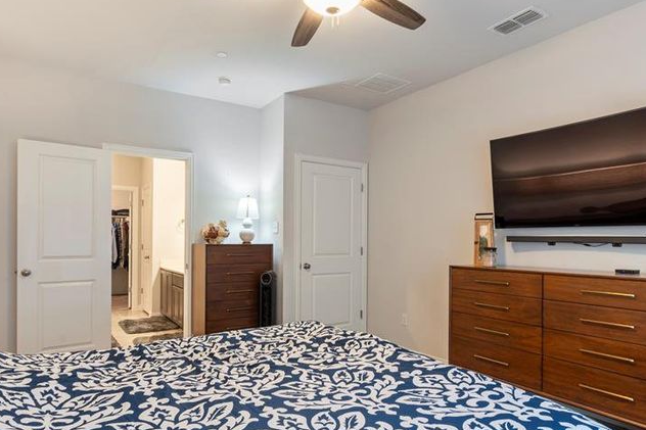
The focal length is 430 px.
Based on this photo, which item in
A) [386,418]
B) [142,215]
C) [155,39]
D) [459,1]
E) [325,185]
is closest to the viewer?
[386,418]

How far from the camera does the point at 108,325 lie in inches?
155

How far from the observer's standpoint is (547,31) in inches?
123

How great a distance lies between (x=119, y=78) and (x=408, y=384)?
3870 mm

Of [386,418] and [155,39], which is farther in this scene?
[155,39]

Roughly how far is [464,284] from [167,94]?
3.38 m

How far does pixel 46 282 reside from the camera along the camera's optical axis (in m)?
3.67

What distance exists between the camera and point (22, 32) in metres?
3.24

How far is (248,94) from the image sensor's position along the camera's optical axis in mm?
4462

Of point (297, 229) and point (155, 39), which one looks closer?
point (155, 39)

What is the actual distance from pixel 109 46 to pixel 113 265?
544 centimetres

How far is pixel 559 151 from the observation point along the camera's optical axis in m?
2.95

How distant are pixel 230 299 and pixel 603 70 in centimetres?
355

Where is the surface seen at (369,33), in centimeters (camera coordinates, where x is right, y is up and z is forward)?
(34, 129, 316)

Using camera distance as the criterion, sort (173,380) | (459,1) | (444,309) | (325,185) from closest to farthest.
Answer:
(173,380) → (459,1) → (444,309) → (325,185)

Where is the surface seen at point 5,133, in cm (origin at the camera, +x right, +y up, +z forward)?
(-264, 67, 369)

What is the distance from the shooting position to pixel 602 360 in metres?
2.31

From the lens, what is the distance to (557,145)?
296 centimetres

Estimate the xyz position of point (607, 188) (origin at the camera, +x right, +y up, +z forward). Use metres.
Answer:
(1.80, 0.16, 2.68)

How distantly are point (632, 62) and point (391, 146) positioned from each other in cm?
227

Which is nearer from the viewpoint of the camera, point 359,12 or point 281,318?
point 359,12

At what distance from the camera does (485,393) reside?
1372 mm

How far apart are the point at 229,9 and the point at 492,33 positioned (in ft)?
6.03
